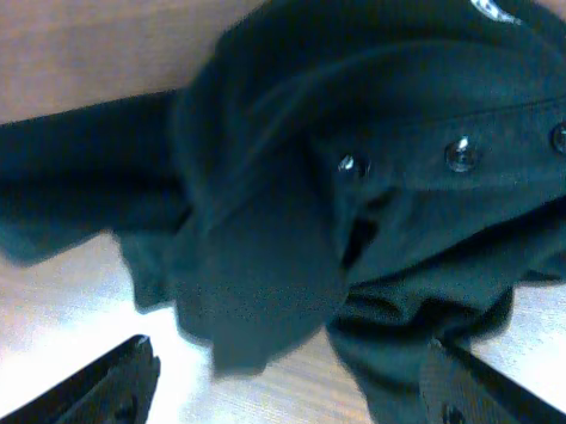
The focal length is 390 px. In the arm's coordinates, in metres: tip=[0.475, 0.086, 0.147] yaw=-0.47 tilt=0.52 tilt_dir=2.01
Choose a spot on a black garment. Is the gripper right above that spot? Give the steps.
Black garment: at (404, 149)
Where the gripper would land: (377, 264)
Error right in the picture ≈ 0.013 m
Error up in the picture ≈ 0.054 m
Picture right, in the arm's axes = (cos(yaw), sin(yaw)) = (cos(-0.47), sin(-0.47)) = (0.892, -0.453)
Picture up, in the arm's axes = (-sin(yaw), cos(yaw)) = (0.453, 0.892)
Move = error right · picture right + error up · picture up = 0.013 · (0.892, -0.453) + 0.054 · (0.453, 0.892) = (0.036, 0.042) m
Goal = tip + move = (0.475, 0.086) + (0.036, 0.042) = (0.511, 0.128) m
Length of the move = √(0.036² + 0.042²) = 0.055 m
Lined up (within 0.02 m)? 0.055 ≥ 0.02, so no
